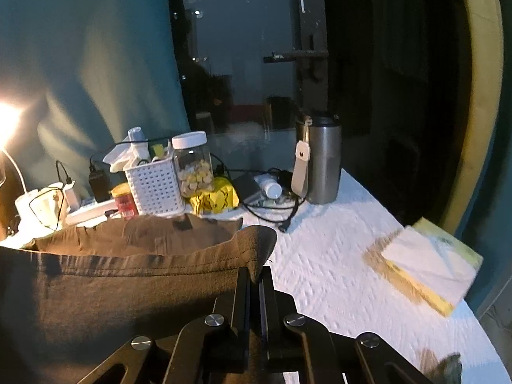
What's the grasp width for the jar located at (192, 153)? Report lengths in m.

~0.07 m

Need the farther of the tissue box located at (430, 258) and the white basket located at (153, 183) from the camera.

the white basket

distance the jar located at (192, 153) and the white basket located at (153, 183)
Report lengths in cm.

~9 cm

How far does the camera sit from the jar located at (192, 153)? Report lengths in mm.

~412 mm

